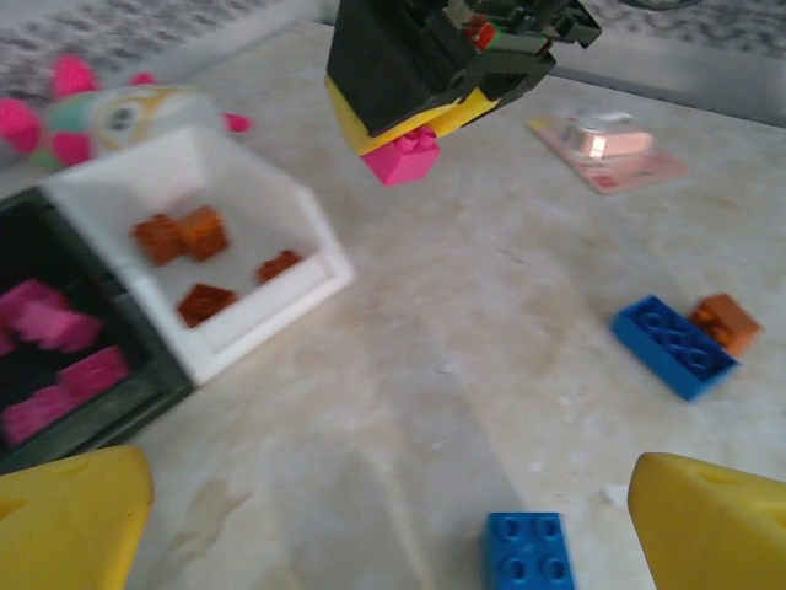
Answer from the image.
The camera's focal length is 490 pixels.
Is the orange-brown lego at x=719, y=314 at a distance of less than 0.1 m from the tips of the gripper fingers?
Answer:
No.
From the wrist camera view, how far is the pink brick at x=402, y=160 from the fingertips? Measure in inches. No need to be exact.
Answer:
7 in.
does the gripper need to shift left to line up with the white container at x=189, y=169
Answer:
Yes.
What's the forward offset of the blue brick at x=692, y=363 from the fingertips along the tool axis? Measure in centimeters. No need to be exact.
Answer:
17 cm.
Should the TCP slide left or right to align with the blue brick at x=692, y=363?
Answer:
Right.
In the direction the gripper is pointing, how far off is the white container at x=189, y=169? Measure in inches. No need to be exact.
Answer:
13 in.
